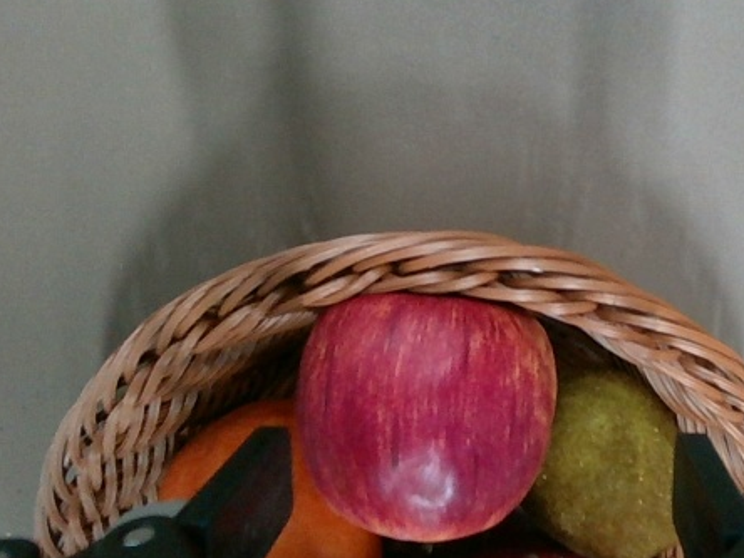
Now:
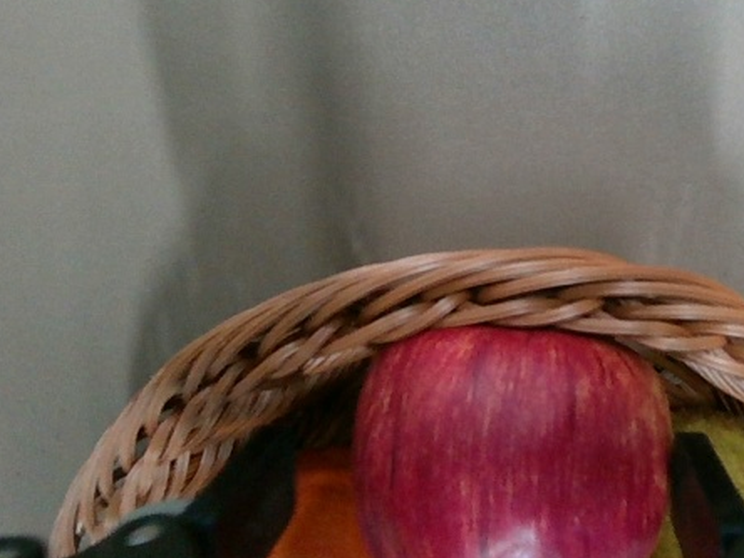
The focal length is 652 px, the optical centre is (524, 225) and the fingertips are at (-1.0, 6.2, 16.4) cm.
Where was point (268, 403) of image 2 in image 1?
[229, 357]
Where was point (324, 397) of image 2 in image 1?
[277, 355]
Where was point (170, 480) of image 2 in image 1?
[144, 422]
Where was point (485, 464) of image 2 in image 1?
[396, 398]
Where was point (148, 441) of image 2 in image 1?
[126, 388]
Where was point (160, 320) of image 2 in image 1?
[131, 290]
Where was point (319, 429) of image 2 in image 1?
[274, 384]
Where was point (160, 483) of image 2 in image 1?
[135, 424]
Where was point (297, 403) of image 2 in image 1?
[253, 359]
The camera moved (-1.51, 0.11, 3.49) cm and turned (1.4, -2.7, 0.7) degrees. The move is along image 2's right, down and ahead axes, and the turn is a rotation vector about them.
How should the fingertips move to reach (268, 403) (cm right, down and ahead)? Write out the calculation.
Match in image 1: (229, 357)
Lens distortion: small
Without the rotation = (229, 357) rotated by (-1.4, 2.7, -0.7) degrees = (266, 374)
Disparity in y = 374 − 403 = -29 px
Pixels from centre = 374 − 225 = 149 px
Depth = (focal length × move down − pixels from centre × move ahead) / disparity = (652 × 0.11 − 149 × 3.49) / (-29) = (71.72 − 520.01) / (-29) = -448.29 / (-29) = 15.5 cm
Right of the camera = (x − centre x) × depth / focal length = (268 − 524) × 15.5 / 652 = -6.1 cm
Down from the camera = (y − centre y) × depth / focal length = (403 − 225) × 15.5 / 652 = 4.2 cm
Offset = (right, down, depth) − fingertips = (-6.1, 4.2, 15.5) − (-1.0, 6.2, 16.4) = (-5.1, -2.0, -0.9) cm
Between the fingers? no
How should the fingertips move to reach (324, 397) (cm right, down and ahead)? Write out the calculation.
Match in image 1: (277, 355)
Lens distortion: small
Without the rotation = (277, 355) rotated by (-1.4, 2.7, -0.7) degrees = (312, 372)
Disparity in y = 372 − 397 = -25 px
Pixels from centre = 372 − 225 = 147 px
Depth = (focal length × move down − pixels from centre × move ahead) / disparity = (652 × 0.11 − 147 × 3.49) / (-25) = (71.72 − 513.03) / (-25) = -441.31 / (-25) = 17.7 cm
Right of the camera = (x − centre x) × depth / focal length = (324 − 524) × 17.7 / 652 = -5.4 cm
Down from the camera = (y − centre y) × depth / focal length = (397 − 225) × 17.7 / 652 = 4.7 cm
Offset = (right, down, depth) − fingertips = (-5.4, 4.7, 17.7) − (-1.0, 6.2, 16.4) = (-4.4, -1.5, 1.3) cm
Between the fingers? maybe
